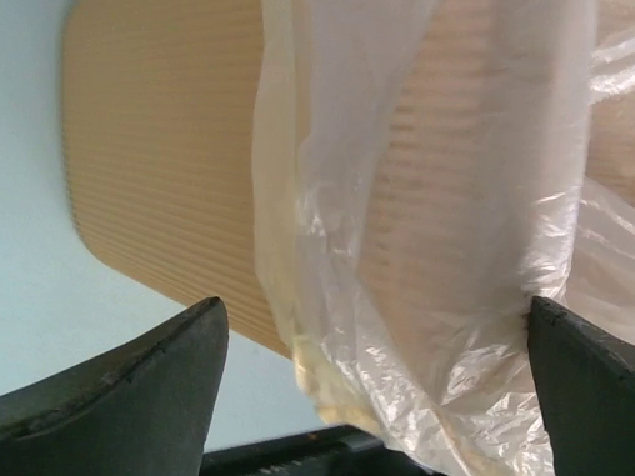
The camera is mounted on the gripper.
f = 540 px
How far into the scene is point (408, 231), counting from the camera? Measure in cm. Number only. 14.6
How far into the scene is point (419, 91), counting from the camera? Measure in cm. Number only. 14.1
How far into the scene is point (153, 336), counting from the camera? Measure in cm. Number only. 11.6
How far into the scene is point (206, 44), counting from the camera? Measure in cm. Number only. 23.5
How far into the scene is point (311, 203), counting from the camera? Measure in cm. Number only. 14.5
